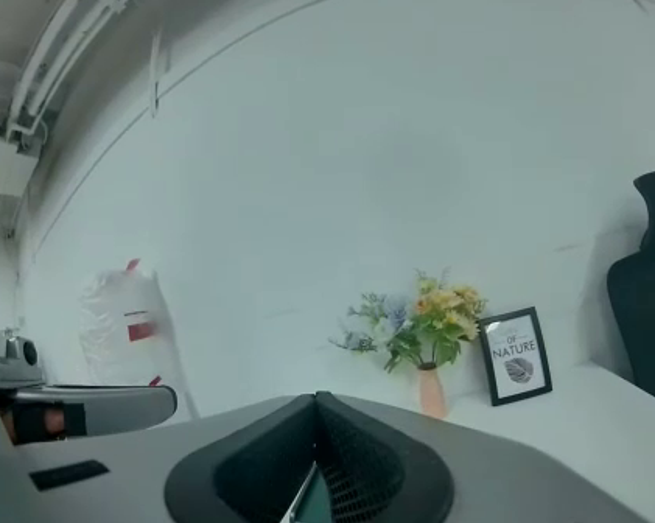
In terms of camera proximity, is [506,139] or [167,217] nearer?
[506,139]

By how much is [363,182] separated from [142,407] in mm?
613

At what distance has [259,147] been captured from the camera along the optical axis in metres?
0.695

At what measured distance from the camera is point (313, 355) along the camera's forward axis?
0.618 m

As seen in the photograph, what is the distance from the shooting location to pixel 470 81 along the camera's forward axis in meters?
0.523

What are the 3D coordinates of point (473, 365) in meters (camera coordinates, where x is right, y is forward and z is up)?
(0.359, 0.492, -0.245)

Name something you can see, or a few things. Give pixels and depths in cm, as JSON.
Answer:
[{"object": "white wall", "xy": [406, 145], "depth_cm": 57.1}]

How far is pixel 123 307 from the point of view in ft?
2.178

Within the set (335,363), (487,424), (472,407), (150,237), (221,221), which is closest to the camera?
(487,424)

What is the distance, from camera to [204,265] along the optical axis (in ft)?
2.422

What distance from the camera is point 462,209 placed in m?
0.529

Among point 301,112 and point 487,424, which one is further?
point 301,112

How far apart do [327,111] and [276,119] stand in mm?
169

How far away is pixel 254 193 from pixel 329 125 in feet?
0.982

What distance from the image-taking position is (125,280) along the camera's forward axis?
703 millimetres

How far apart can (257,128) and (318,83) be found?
240 millimetres

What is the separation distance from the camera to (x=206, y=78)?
2.595 ft

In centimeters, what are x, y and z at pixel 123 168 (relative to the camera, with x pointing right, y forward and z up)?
(-104.0, 93.5, 50.1)
